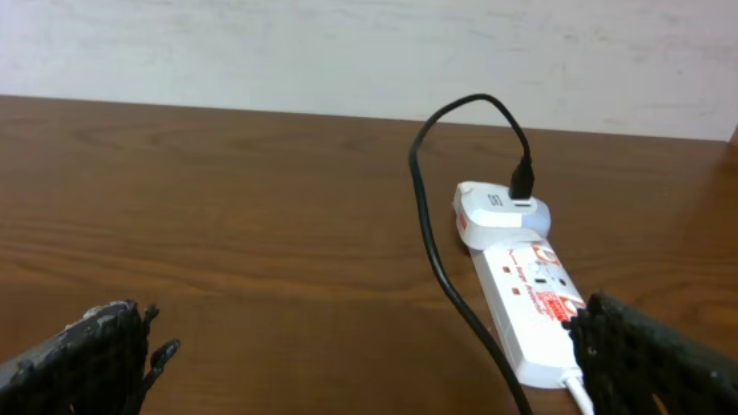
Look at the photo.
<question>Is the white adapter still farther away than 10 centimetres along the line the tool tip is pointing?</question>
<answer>yes</answer>
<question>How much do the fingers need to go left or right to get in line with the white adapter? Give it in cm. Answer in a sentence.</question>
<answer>The left-right offset of the white adapter with respect to the end effector is 12.8 centimetres to the right.</answer>
